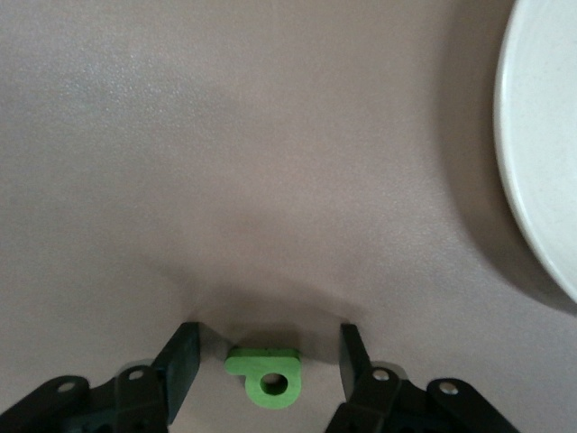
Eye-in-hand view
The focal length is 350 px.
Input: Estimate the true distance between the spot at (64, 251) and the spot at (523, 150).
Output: 18.5 cm
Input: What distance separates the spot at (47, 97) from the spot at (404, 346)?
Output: 17.9 cm
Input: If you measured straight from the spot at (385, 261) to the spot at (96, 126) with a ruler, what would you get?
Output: 12.9 cm
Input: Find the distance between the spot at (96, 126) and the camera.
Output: 13.8 cm
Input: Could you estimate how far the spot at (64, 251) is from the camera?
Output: 14.4 cm
